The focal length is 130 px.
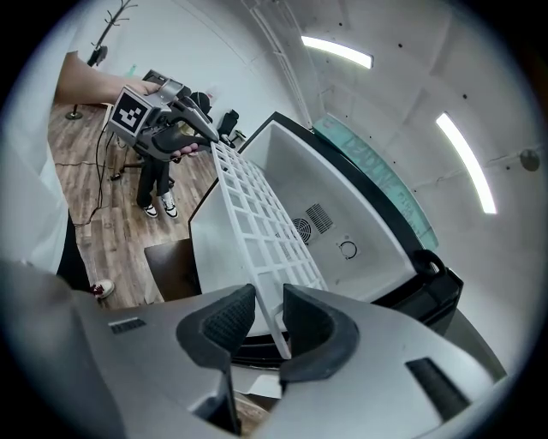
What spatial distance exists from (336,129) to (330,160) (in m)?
0.05

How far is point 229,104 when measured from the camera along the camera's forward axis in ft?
8.13

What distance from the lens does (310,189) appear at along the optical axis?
1.307ft

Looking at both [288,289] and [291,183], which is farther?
[291,183]

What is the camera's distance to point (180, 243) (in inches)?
15.55

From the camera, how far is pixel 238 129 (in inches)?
124.88

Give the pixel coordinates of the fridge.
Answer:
(338, 201)

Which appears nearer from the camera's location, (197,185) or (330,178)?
(330,178)

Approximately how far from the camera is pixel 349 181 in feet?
0.49

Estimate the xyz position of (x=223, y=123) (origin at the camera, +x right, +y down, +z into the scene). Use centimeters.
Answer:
(-124.4, -249.0, 272.4)

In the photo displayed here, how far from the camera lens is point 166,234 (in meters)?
1.02

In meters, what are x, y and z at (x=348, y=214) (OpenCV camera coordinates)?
(0.203, -0.015, 0.314)

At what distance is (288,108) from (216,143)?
467.9cm

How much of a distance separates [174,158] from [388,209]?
1.047 ft

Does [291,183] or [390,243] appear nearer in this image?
[390,243]

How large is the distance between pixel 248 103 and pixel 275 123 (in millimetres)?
3836

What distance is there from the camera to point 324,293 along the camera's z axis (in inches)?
3.26

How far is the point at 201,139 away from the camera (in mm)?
197

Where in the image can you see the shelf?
[258,215]
